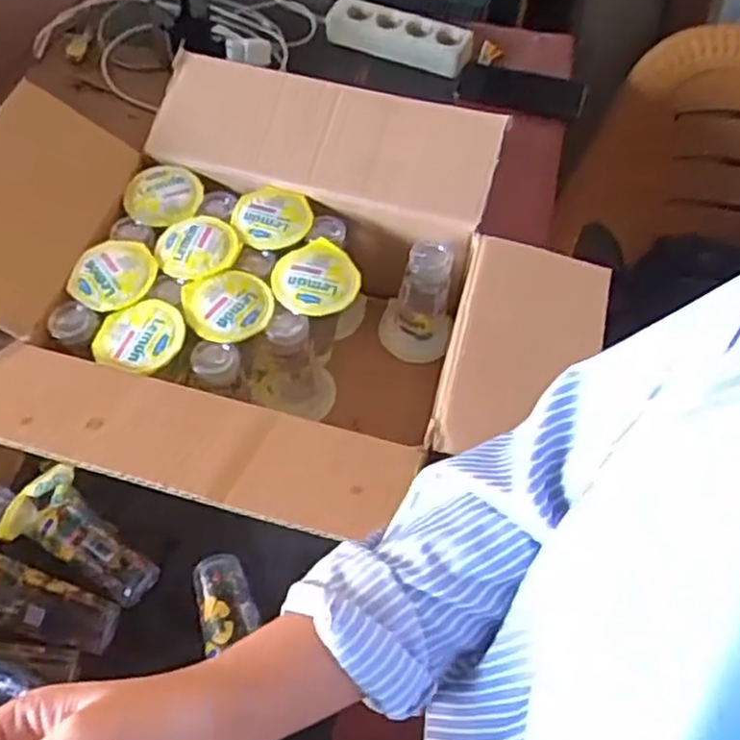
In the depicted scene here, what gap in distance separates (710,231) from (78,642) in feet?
3.696

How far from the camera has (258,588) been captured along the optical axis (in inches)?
25.33

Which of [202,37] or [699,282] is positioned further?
[699,282]

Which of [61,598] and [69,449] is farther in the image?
[61,598]

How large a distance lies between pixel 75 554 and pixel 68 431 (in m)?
0.150

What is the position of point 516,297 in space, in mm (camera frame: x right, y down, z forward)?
(137, -68, 715)

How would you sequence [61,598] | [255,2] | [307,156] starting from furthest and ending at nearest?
[255,2]
[307,156]
[61,598]

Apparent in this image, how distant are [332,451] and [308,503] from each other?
58 mm

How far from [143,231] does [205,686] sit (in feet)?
1.564

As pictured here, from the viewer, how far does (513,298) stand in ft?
2.349

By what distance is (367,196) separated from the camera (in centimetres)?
72.1

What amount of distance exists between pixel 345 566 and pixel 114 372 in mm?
304

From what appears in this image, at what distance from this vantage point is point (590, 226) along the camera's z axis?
1.216 metres

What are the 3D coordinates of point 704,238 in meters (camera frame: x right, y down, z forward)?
(0.552, -0.216, 1.263)

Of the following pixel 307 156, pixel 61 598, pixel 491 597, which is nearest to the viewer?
pixel 491 597

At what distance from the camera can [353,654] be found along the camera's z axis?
34.0 centimetres

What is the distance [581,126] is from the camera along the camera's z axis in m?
1.116

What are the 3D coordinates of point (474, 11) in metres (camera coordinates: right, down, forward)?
(0.204, -0.705, 1.501)

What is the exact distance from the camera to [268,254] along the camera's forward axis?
689 mm

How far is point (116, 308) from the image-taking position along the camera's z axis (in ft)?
2.095

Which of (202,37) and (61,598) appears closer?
(61,598)

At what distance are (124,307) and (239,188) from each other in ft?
0.579

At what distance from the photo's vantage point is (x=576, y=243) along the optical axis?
1233 millimetres
